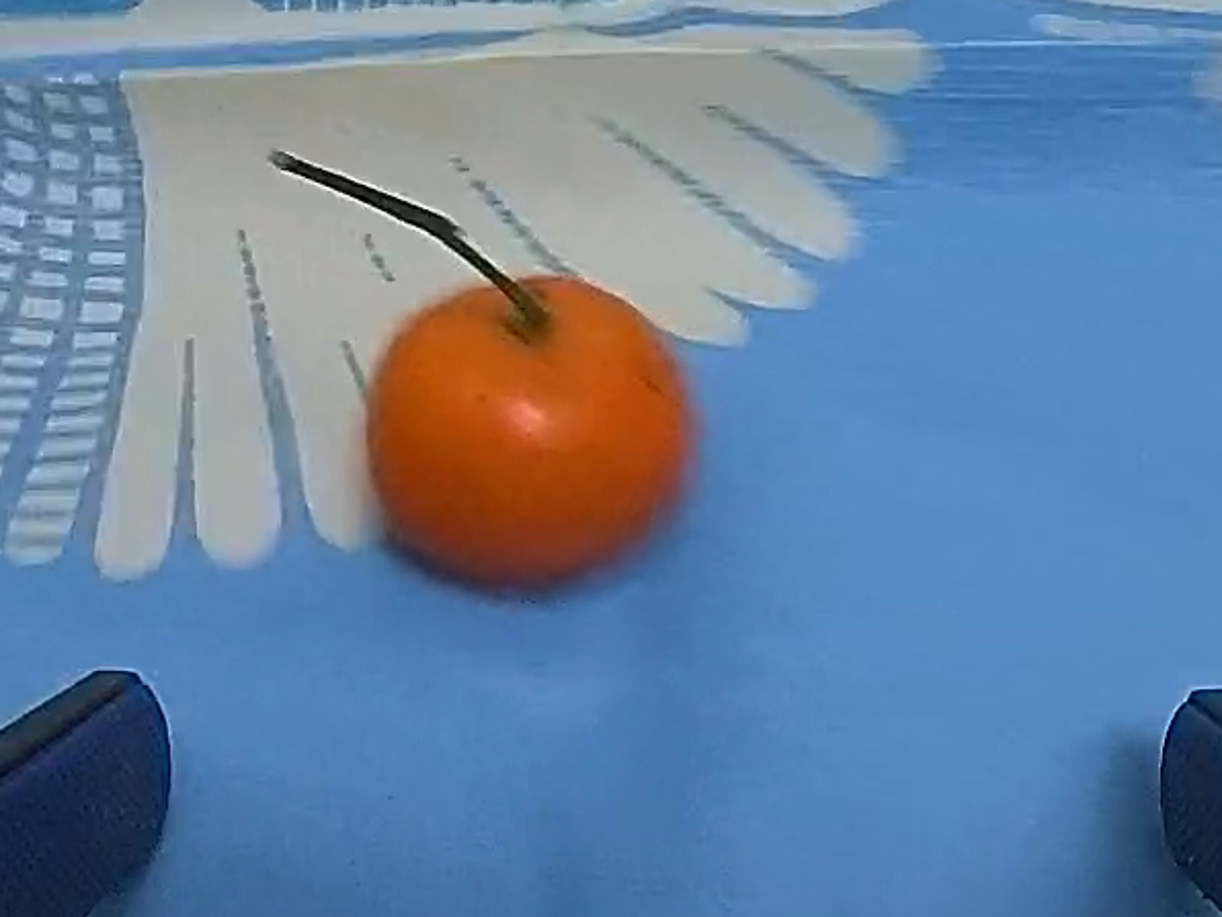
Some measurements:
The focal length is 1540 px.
The orange measures 3.8 cm across.
The range from the camera to the stem is 17.6 cm.
